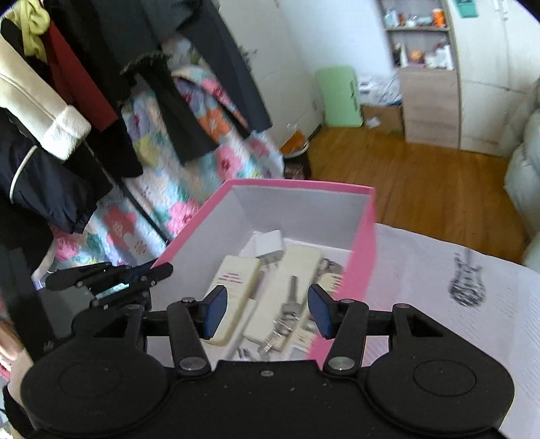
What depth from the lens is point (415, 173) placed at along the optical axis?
1.405 metres

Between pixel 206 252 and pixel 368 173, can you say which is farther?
pixel 368 173

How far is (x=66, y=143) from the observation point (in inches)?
14.04

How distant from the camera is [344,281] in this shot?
18.4 centimetres

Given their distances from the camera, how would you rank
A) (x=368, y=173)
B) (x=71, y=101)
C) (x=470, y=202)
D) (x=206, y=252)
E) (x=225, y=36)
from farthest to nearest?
(x=368, y=173)
(x=470, y=202)
(x=225, y=36)
(x=71, y=101)
(x=206, y=252)

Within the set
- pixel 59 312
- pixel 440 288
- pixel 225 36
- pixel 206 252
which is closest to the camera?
pixel 59 312

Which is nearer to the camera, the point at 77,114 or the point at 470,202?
the point at 77,114

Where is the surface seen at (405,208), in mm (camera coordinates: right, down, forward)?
(783, -149, 1257)

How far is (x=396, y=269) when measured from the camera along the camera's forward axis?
0.276m

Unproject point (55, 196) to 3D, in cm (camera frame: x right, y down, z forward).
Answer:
(-43.4, -8.0, 38.0)

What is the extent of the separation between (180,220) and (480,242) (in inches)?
54.52

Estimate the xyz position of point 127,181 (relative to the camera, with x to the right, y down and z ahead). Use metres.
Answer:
(-0.453, -0.174, 0.725)

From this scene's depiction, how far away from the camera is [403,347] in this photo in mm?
59

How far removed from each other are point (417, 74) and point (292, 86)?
102.8 cm

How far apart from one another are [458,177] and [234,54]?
4.843 ft

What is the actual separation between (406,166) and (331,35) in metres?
1.265

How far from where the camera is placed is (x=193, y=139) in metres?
0.868

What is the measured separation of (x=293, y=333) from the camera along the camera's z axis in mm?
250

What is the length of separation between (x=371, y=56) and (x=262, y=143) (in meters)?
1.369

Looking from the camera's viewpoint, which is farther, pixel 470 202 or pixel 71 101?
pixel 470 202

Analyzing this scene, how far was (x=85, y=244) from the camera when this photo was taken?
0.674 meters

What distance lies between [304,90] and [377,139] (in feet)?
2.565

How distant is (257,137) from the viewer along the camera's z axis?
1112 millimetres
